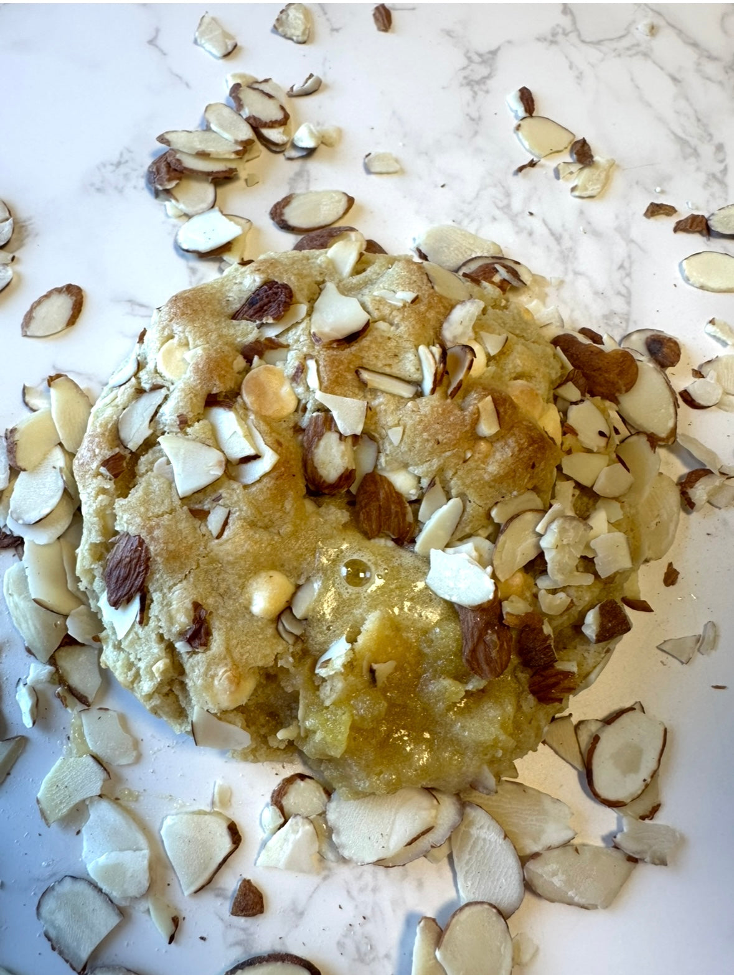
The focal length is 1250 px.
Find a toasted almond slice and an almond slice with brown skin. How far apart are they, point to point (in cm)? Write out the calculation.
Toasted almond slice: pixel (380, 823), depth ≈ 22.7 cm
Almond slice with brown skin: pixel (579, 875), depth ≈ 23.1 cm
Gap across the image ≈ 3.8 cm
Depth gap = 23.1 − 22.7 = 0.4 cm
Total distance = √(gap across the image² + depth gap²) = √(3.8² + 0.4²) = 3.8 cm
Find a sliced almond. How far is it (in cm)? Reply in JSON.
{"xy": [486, 862], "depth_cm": 22.9}
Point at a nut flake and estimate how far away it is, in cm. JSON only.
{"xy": [53, 312], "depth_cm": 27.2}
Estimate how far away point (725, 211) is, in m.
0.288
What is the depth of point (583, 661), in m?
0.235
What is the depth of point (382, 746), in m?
0.222
